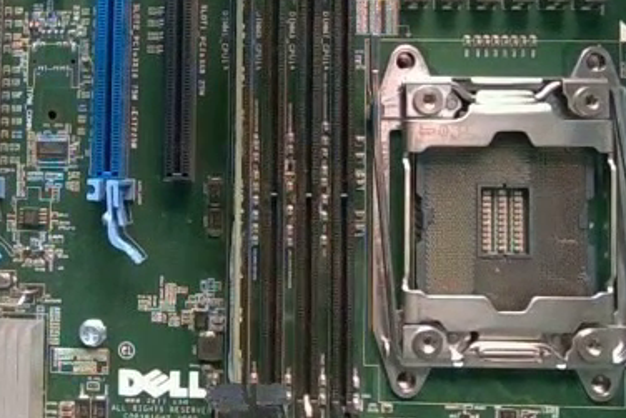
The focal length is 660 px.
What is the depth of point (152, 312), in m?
0.198
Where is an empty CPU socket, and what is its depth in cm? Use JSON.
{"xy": [510, 220], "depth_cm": 19.2}
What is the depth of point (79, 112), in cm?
20.3
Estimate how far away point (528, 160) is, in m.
0.192
